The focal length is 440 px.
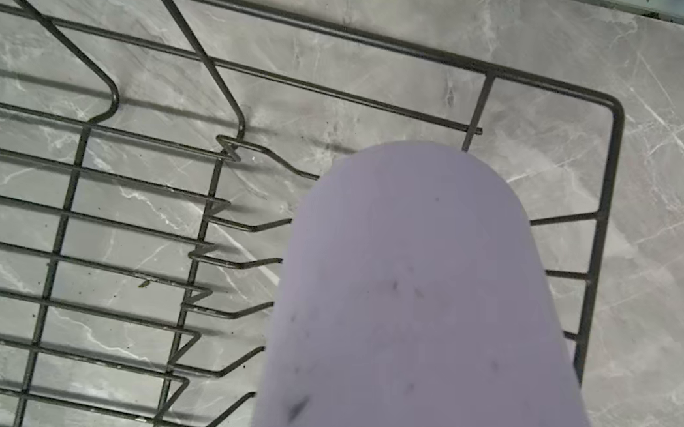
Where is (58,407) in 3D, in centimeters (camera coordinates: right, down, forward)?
(-17.3, 11.5, 30.5)

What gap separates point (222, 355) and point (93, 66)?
0.591 feet

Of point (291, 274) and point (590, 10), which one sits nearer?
point (291, 274)

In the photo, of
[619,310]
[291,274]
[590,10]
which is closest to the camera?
[291,274]

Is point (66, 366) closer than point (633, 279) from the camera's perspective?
No

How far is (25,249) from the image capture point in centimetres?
31.4

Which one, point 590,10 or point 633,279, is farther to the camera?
point 590,10

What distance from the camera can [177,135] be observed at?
1.037 feet

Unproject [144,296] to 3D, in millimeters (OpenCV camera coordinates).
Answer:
(-123, 51, 307)

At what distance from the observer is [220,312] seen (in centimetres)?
29.9

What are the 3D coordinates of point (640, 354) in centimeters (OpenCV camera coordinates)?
(20.9, 9.3, 27.1)

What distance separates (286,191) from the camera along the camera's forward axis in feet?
1.002

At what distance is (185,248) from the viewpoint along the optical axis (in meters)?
0.308

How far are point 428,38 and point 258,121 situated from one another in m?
0.129

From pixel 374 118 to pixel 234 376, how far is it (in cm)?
18.5

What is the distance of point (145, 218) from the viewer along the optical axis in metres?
0.312

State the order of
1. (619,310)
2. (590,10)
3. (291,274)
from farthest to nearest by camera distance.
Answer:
(590,10)
(619,310)
(291,274)

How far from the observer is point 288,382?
78 mm

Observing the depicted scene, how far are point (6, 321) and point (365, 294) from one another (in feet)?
1.033

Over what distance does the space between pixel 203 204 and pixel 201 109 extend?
60 mm

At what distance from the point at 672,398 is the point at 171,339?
1.120ft

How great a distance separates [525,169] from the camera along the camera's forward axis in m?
0.291

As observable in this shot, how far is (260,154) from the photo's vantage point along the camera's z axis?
0.310m
